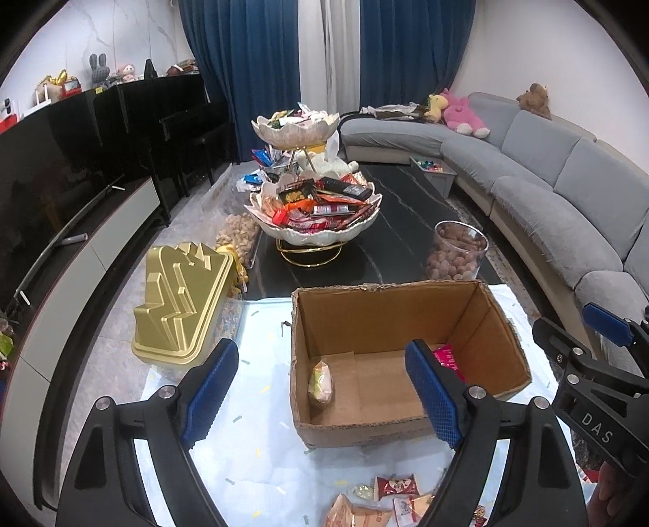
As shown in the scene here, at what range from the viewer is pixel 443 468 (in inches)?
8.91

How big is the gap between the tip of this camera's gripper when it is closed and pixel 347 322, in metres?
0.178

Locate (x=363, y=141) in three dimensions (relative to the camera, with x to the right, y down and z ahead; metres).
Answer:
(0.306, -0.984, 1.633)

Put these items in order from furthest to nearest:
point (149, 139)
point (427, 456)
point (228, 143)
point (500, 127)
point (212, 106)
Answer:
point (228, 143), point (212, 106), point (500, 127), point (149, 139), point (427, 456)

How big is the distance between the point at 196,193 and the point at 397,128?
1701 mm

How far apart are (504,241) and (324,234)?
127.8cm

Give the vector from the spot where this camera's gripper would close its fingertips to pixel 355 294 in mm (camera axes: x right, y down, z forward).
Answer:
(37, -14, 141)

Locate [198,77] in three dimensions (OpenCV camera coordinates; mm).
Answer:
(-1267, -2047, 1726)

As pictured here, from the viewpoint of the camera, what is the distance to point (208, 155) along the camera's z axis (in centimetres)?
166.4

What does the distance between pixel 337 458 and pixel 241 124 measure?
2658mm

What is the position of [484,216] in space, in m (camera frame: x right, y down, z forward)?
(1.010, -0.363, 1.274)

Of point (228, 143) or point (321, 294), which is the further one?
point (228, 143)

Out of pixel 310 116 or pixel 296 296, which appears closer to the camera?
pixel 296 296

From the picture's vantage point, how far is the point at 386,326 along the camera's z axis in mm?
316

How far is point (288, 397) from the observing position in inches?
12.67

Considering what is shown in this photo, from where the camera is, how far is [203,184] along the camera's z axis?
6.535 feet

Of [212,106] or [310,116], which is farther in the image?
[212,106]

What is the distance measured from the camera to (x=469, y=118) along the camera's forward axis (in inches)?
62.96

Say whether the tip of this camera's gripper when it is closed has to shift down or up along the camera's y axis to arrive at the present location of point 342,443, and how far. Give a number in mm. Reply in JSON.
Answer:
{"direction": "down", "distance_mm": 150}

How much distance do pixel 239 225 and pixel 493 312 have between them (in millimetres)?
575

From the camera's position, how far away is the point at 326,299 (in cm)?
27.6

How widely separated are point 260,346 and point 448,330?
296 mm

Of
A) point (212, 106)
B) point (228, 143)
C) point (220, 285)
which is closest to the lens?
point (220, 285)

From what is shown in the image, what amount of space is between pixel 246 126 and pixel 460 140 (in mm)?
1963

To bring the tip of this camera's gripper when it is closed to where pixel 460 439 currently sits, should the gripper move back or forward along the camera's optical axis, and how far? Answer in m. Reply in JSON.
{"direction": "back", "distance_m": 0.074}

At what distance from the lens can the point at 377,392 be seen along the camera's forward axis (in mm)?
315

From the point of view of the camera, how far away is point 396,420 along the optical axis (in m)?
0.162
